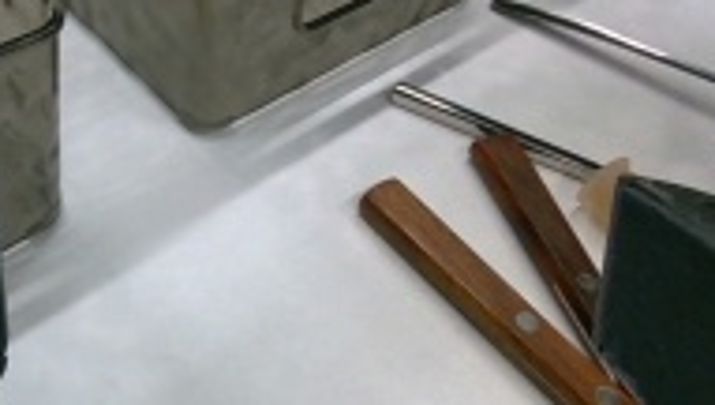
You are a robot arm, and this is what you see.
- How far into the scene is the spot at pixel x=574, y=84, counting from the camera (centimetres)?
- It's roughly 33.1 centimetres from the lens.
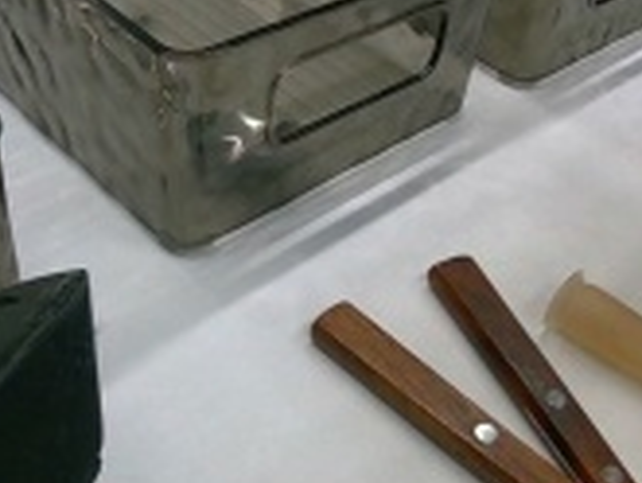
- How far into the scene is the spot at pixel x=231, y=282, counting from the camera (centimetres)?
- It's roughly 27.4 centimetres from the lens.
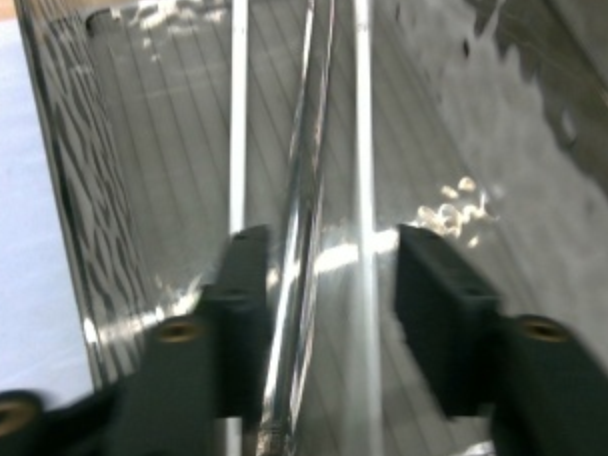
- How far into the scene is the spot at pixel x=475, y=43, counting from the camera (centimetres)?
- It's roughly 17.3 centimetres from the lens.
